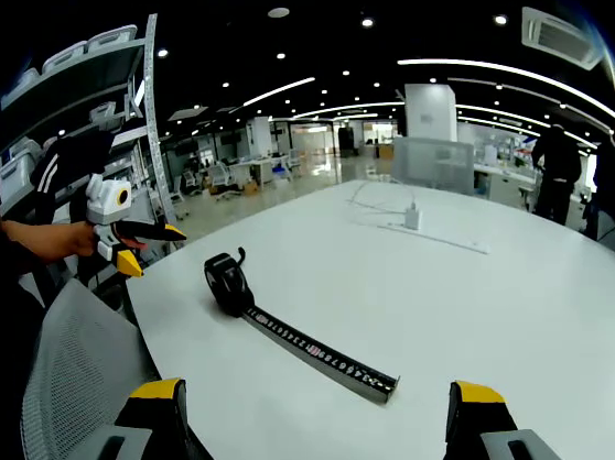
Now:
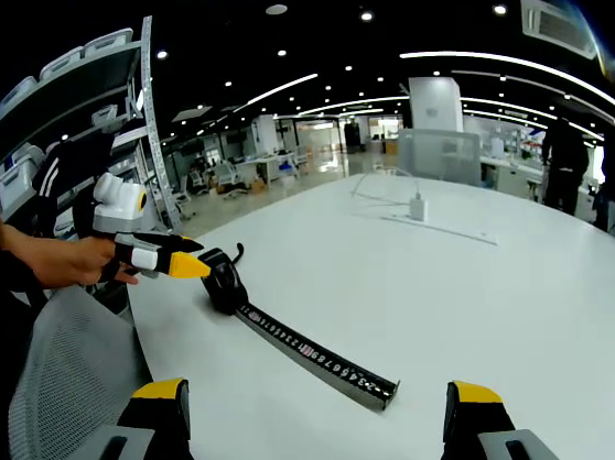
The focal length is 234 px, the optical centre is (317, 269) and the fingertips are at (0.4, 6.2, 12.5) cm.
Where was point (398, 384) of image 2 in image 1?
[398, 379]
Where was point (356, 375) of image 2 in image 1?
[360, 372]
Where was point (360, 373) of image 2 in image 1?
[364, 370]
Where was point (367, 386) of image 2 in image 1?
[371, 382]
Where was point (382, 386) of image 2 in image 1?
[384, 381]
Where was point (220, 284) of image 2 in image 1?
[229, 288]
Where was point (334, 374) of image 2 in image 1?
[340, 371]
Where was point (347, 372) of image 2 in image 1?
[352, 369]
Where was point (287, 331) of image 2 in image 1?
[294, 333]
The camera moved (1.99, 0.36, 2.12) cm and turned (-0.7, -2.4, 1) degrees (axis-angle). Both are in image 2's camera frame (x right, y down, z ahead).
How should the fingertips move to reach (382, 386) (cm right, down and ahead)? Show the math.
In image 1: (384, 381)
Lens distortion: too large to triangulate
Depth: about 18.6 cm
Right of the camera: about 5.8 cm
Down from the camera: about 10.5 cm
From the fingertips = (right, down, depth) - fingertips = (5.8, 10.5, 18.6) - (0.4, 6.2, 12.5) = (5.4, 4.3, 6.1) cm
Between the fingers? no
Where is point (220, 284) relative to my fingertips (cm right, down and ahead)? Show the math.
In image 1: (229, 288)
Lens distortion: too large to triangulate
Depth: about 30.3 cm
Right of the camera: about -13.3 cm
Down from the camera: about 2.1 cm
From the fingertips = (right, down, depth) - fingertips = (-13.3, 2.1, 30.3) - (0.4, 6.2, 12.5) = (-13.7, -4.1, 17.8) cm
Between the fingers? no
